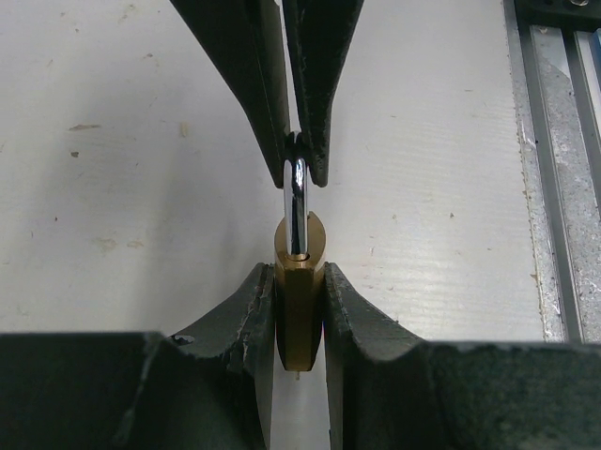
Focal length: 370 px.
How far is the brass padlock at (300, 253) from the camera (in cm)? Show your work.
True span ≈ 6.8 cm
Edge pixels: (300, 158), (300, 370)
Span in the image = 370 - 158 = 212 px
Depth = focal length · true span / span in the image = 370 · 6.8 / 212 = 11.9 cm
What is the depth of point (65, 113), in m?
0.192
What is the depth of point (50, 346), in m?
0.034
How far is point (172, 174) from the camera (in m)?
0.182
